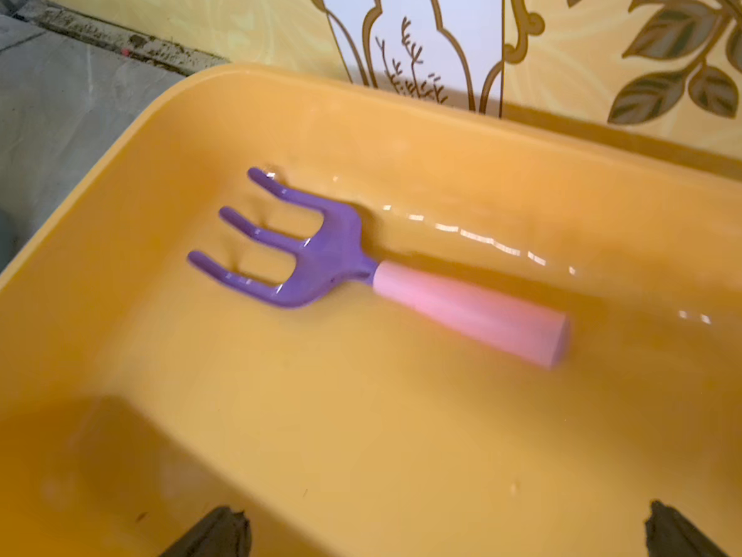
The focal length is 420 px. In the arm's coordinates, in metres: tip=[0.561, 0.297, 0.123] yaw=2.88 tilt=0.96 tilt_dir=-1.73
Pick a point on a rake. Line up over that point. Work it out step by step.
Rake: at (372, 274)
Going straight down, the gripper lands at: (464, 530)
Error right in the picture ≈ -0.045 m
Error up in the picture ≈ 0.114 m
Picture right, in the arm's axes = (cos(yaw), sin(yaw)) = (cos(2.88), sin(2.88)) = (-0.966, 0.259)
Picture up, in the arm's axes = (-sin(yaw), cos(yaw)) = (-0.259, -0.966)
Move = error right * picture right + error up * picture up = -0.045 * (-0.966, 0.259) + 0.114 * (-0.259, -0.966) = (0.014, -0.122) m
Target = tip + move = (0.561, 0.297) + (0.014, -0.122) = (0.575, 0.175) m
Distance to move = sqrt(0.014^2 + (-0.122)^2) = 0.123 m
Lined up before the move (within 0.02 m)? 0.123 >= 0.02, so no
